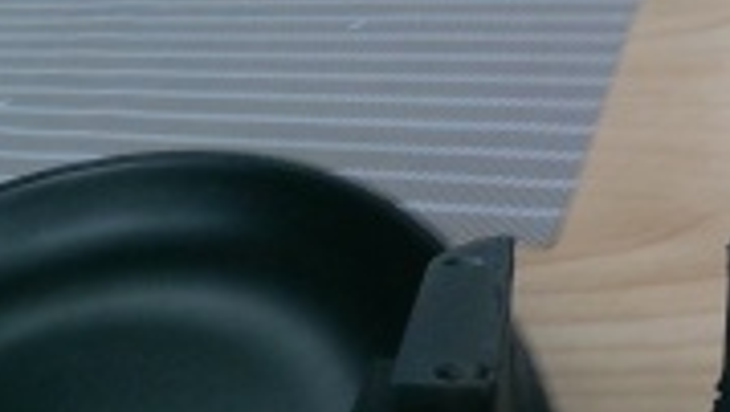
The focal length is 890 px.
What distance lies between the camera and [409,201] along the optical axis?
0.272 m

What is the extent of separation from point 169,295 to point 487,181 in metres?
0.096

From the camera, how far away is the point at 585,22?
1.035 feet

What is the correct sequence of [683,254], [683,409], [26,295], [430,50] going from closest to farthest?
[683,409], [683,254], [26,295], [430,50]

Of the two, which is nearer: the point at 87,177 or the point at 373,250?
the point at 373,250

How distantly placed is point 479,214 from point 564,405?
0.238 ft

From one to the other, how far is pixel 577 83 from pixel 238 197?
124mm

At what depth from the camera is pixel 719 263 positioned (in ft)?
0.716

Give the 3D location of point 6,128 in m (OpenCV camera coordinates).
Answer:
(-0.133, -0.029, 0.373)

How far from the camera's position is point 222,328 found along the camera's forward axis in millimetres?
227

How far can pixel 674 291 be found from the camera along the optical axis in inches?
8.52

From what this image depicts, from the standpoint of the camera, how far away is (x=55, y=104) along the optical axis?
376 mm

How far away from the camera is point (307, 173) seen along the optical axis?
21.9 cm

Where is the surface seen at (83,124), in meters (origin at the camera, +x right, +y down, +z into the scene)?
(-0.101, -0.029, 0.358)

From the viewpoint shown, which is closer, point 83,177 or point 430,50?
point 83,177

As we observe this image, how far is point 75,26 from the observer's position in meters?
0.425

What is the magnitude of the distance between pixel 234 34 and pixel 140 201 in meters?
0.155
